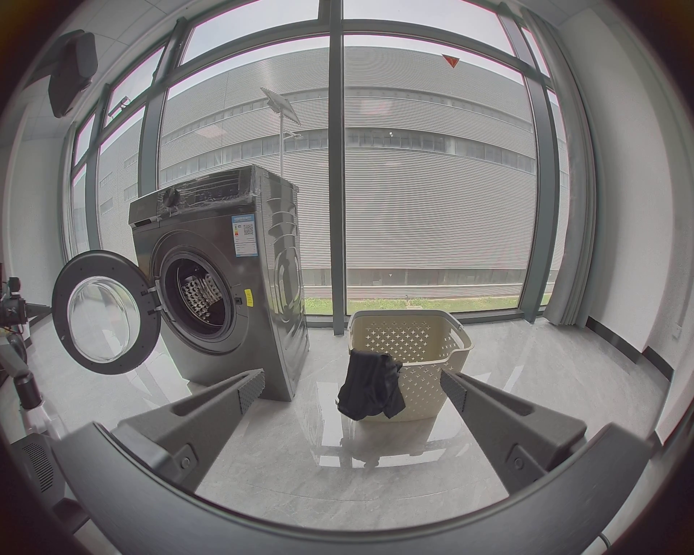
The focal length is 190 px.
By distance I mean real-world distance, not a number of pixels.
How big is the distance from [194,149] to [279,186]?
108.9 cm

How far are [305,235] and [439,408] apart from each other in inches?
41.86

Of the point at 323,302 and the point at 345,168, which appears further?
the point at 323,302

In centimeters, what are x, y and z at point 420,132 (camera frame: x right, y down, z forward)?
(41.8, -82.2, 85.5)

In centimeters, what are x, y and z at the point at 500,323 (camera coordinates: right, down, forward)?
(114.5, 34.6, 113.7)

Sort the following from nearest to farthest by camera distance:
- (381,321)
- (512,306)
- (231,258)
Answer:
(231,258) → (381,321) → (512,306)

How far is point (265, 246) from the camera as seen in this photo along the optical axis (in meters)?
0.49

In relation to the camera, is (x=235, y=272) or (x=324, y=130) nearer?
(x=235, y=272)

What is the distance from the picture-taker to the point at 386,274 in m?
1.15

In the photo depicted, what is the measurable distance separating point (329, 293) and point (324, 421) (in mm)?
728

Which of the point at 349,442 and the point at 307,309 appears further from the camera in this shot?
the point at 307,309

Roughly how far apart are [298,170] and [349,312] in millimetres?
934

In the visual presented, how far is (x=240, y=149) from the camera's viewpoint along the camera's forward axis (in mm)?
932

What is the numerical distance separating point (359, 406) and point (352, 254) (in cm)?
80.5

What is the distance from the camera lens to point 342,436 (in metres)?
0.53

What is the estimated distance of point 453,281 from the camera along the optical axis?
3.771ft

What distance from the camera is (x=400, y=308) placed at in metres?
1.22

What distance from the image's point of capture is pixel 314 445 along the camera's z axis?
49.6 centimetres

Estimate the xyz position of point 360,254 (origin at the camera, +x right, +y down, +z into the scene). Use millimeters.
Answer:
(78, -132, 1099)

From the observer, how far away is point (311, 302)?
47.52 inches

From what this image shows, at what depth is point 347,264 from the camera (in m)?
1.12

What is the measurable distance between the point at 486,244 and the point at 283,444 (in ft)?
4.92

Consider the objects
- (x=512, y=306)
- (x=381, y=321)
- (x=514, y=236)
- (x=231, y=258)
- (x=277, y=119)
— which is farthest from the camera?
(x=512, y=306)
